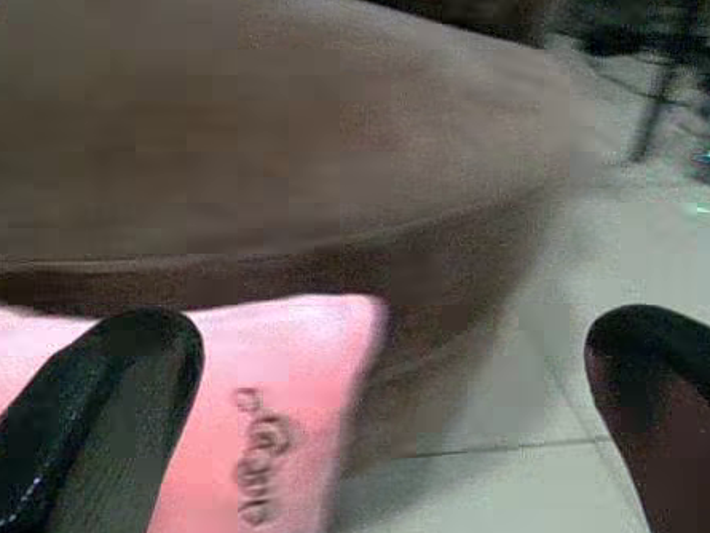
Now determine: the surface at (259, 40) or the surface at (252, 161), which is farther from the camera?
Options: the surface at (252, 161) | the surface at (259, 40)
the surface at (259, 40)
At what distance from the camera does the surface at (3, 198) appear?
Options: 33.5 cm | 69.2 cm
33.5 cm
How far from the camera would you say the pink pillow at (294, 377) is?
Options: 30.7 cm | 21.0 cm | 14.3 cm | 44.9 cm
30.7 cm
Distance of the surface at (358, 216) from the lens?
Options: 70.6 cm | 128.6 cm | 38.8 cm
38.8 cm
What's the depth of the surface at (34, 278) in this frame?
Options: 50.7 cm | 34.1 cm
34.1 cm
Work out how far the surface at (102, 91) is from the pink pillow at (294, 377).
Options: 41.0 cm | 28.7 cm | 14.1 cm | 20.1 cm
20.1 cm
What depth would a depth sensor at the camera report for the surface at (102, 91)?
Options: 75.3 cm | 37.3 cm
37.3 cm
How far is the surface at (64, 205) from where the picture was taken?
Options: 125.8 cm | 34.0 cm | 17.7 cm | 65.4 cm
34.0 cm
